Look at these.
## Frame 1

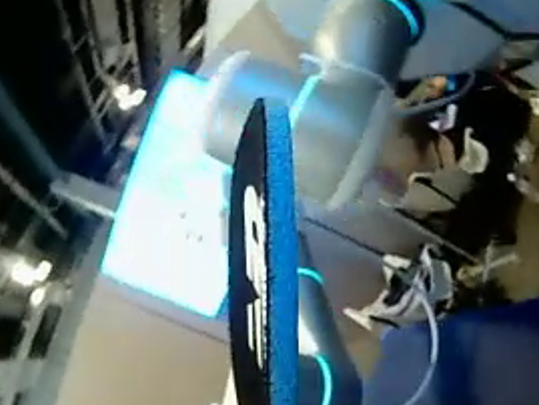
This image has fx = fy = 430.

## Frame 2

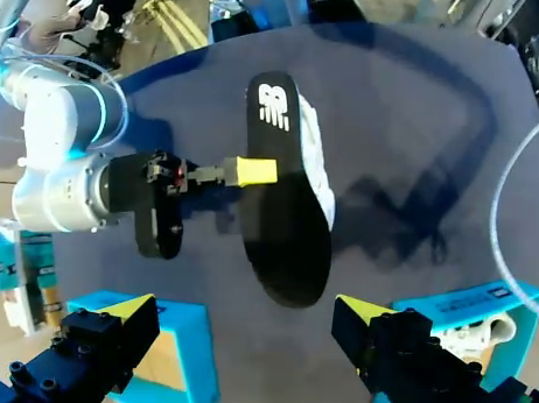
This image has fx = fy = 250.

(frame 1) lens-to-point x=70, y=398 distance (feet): 7
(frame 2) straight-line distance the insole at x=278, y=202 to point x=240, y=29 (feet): 4
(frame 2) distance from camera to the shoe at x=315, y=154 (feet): 1
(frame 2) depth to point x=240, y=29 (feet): 3
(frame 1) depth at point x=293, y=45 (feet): 9
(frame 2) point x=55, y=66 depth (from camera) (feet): 4
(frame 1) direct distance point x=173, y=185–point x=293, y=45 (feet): 5
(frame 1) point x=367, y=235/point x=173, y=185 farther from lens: point x=367, y=235
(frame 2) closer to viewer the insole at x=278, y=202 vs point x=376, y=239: insole at x=278, y=202
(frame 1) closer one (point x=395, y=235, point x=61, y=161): point x=395, y=235
